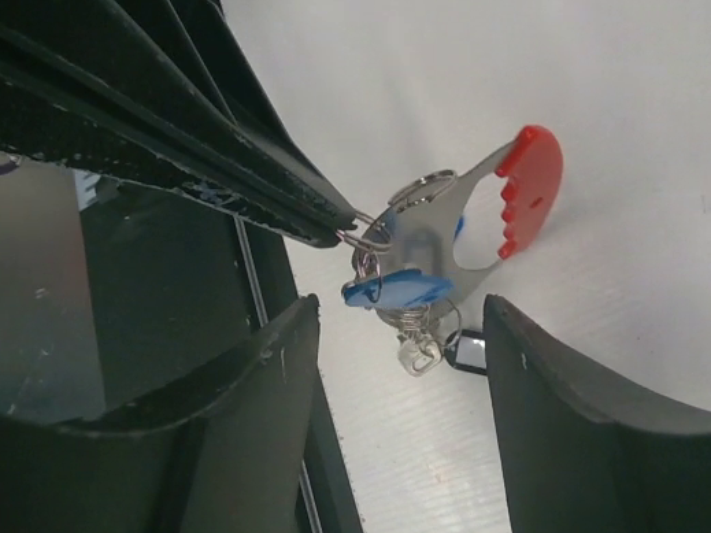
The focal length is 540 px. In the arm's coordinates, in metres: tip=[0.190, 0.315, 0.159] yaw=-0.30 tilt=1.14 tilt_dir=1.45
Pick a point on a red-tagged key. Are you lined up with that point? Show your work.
Red-tagged key: at (530, 166)
Where the gripper would land if it went straight down: (422, 317)
Offset right in the image ≈ 0.033 m
Offset up in the image ≈ 0.053 m
Image right, in the arm's axes = (cos(yaw), sin(yaw)) = (cos(-0.30), sin(-0.30)) = (0.955, -0.296)
Image up, in the arm's axes = (-sin(yaw), cos(yaw)) = (0.296, 0.955)
Move = offset right × image right + offset up × image up = 0.033 × (0.955, -0.296) + 0.053 × (0.296, 0.955) = (0.047, 0.041) m
Target = tip + move = (0.190, 0.315) + (0.047, 0.041) = (0.237, 0.356) m
Distance to move = √(0.047² + 0.041²) = 0.062 m
Lined up (within 0.02 m)? 0.062 ≥ 0.02, so no
